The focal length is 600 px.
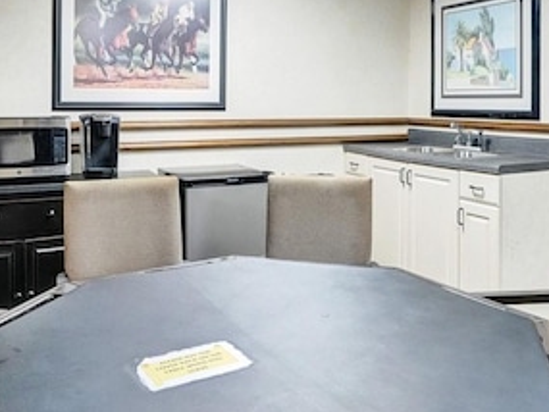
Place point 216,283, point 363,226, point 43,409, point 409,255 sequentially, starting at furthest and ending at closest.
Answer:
point 409,255, point 363,226, point 216,283, point 43,409

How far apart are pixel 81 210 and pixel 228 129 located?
2.05 metres

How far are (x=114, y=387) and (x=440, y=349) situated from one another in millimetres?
743

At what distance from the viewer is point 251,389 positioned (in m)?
1.29

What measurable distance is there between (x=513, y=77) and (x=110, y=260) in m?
3.11

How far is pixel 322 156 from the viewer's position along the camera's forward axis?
4906mm

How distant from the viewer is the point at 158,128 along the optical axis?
4.24 m

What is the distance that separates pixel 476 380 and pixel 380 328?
13.0 inches

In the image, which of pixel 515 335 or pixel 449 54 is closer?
pixel 515 335

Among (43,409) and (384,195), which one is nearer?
(43,409)

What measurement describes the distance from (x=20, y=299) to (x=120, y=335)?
2.17 m

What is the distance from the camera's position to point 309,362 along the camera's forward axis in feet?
4.64

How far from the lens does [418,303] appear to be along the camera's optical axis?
181cm

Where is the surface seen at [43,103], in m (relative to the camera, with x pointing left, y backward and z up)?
(1.52, -3.92, 0.69)

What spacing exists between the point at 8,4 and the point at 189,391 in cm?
332

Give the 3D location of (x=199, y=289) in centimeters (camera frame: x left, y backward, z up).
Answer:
(23, -193, -25)

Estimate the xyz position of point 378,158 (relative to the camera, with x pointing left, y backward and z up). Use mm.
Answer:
(-802, -4581, 379)

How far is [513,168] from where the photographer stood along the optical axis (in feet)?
11.7

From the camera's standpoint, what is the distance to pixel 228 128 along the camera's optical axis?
447 centimetres

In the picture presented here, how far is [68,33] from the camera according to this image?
153 inches

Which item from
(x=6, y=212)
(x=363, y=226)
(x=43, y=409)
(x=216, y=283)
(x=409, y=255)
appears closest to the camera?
(x=43, y=409)

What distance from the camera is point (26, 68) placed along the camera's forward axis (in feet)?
12.6

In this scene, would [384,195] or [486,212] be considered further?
[384,195]
